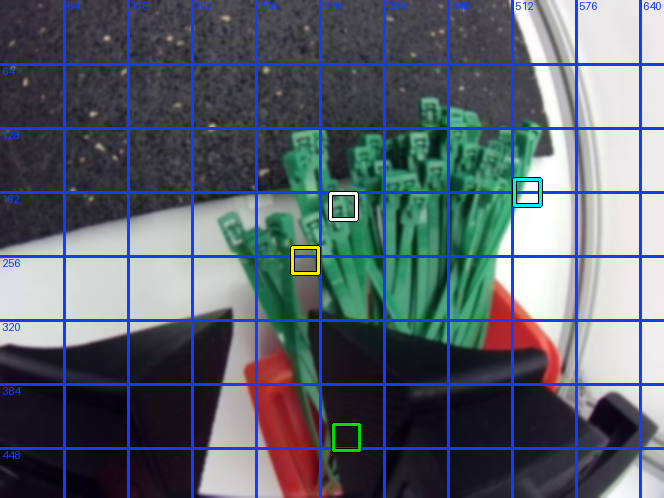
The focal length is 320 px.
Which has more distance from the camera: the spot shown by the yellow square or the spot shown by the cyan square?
the spot shown by the cyan square

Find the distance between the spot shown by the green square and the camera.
approximately 71 millimeters

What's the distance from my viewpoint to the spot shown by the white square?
approximately 107 millimeters

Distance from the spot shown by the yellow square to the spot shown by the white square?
approximately 88 millimeters

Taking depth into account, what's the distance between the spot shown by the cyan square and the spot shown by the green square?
approximately 301 millimeters

